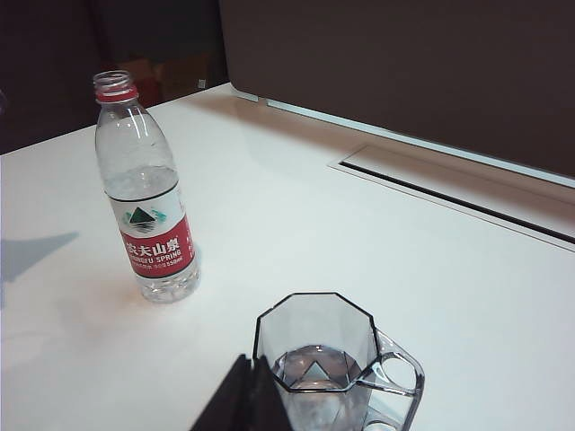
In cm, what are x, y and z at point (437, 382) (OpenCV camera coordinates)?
(12.1, 14.2, 34.4)

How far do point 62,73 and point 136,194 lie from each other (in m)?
2.632

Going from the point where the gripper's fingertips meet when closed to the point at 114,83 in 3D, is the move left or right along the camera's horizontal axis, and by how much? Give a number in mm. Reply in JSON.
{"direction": "left", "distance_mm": 131}

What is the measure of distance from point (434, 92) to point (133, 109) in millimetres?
488

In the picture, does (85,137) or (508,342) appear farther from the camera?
(85,137)

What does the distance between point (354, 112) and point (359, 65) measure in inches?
3.58

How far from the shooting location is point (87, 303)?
0.435m

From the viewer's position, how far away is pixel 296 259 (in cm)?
48.4

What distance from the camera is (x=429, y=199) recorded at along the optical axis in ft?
1.916

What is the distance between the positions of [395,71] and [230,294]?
46.9cm

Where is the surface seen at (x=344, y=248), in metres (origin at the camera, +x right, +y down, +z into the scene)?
(0.064, 0.042, 0.499)

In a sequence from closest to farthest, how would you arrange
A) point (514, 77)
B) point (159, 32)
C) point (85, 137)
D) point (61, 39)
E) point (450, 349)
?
point (450, 349) → point (514, 77) → point (85, 137) → point (61, 39) → point (159, 32)

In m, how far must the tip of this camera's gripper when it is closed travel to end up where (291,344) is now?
0.226

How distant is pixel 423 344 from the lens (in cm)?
37.7

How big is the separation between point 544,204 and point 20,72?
8.951 ft

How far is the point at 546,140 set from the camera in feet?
1.896

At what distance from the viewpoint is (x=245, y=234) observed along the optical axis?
1.735ft

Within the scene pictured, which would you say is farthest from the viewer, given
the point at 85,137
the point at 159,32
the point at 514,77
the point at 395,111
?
the point at 159,32

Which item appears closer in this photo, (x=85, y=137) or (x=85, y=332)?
(x=85, y=332)

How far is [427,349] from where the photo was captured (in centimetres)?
37.2

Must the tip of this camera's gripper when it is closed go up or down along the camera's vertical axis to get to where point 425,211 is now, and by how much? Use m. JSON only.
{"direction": "up", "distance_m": 0.041}

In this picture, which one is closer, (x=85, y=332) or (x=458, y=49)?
(x=85, y=332)

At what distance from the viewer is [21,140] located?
2.487 metres

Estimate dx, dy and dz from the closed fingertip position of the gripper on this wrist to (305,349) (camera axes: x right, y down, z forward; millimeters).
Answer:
(19, 69, 224)

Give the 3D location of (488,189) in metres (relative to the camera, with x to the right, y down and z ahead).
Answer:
(0.288, -0.037, 0.604)

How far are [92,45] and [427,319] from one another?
2.796m

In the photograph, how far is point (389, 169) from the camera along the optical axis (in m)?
0.667
